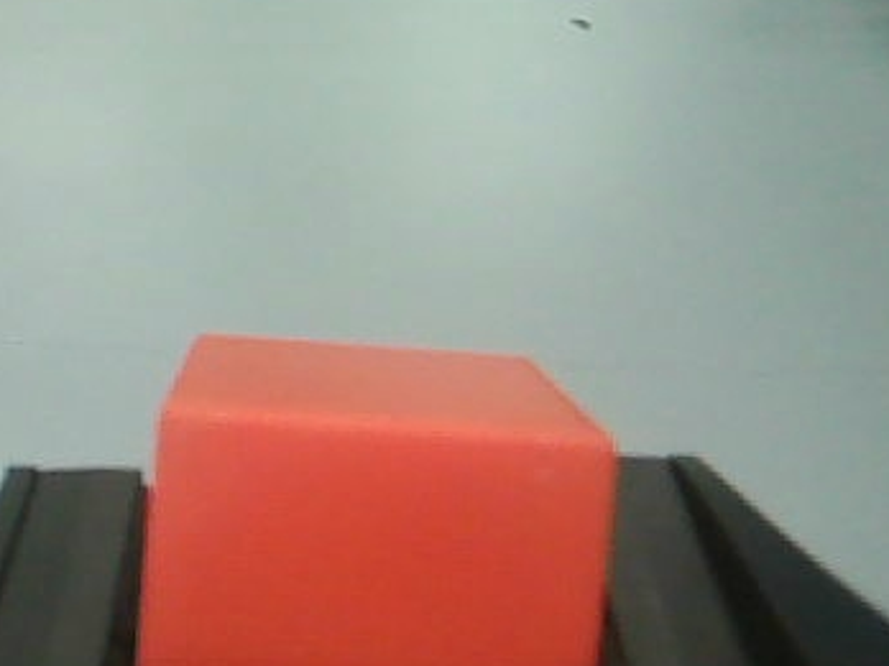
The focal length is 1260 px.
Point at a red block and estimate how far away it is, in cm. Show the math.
Pixel: (381, 529)
Edge pixels: (143, 592), (599, 625)
Span in the image = sqrt((599 - 143)^2 + (625 - 592)^2) = 457 px
Real span ≈ 3.6 cm
Depth = focal length * real span / span in the image = 1260 * 3.6 / 457 = 9.9 cm
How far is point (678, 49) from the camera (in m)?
1.875
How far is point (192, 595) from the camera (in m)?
0.095
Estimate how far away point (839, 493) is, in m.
1.262
